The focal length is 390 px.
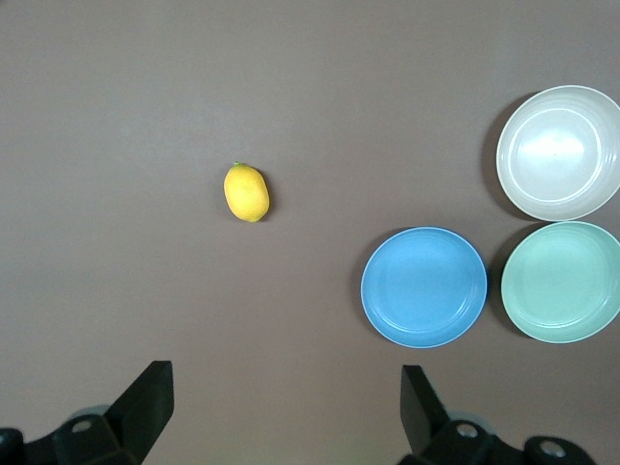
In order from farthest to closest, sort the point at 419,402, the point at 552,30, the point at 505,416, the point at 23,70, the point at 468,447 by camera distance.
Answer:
the point at 505,416 > the point at 23,70 > the point at 552,30 > the point at 419,402 > the point at 468,447

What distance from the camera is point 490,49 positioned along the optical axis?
573 mm

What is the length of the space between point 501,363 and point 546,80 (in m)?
0.456

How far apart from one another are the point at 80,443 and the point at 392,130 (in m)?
0.571

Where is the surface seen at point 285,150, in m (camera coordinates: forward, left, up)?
(0.608, 0.039, 0.128)

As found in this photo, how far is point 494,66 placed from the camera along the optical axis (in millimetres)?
577

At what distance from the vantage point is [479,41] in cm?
57.3

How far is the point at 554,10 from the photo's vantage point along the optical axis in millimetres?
562

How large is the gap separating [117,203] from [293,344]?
37.2 centimetres

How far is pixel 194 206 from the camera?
0.626 m

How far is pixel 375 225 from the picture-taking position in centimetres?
62.0

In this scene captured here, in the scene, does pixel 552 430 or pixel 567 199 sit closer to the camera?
pixel 567 199

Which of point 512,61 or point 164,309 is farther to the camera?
point 164,309

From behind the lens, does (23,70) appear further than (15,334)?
No

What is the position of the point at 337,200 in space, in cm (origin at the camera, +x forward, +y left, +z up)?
(61.7, -4.3, 5.1)

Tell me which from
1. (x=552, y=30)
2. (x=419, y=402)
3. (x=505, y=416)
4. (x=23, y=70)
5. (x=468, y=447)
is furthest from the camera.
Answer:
(x=505, y=416)

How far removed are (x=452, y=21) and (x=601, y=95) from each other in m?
0.238

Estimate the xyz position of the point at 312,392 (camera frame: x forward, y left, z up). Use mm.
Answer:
(668, -4, -278)

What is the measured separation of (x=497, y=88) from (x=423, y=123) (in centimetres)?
12.0

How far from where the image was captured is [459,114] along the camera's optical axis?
0.589 meters

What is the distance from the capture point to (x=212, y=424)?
685mm

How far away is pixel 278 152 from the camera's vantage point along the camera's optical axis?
60.9 centimetres

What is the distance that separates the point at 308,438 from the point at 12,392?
53.7 cm
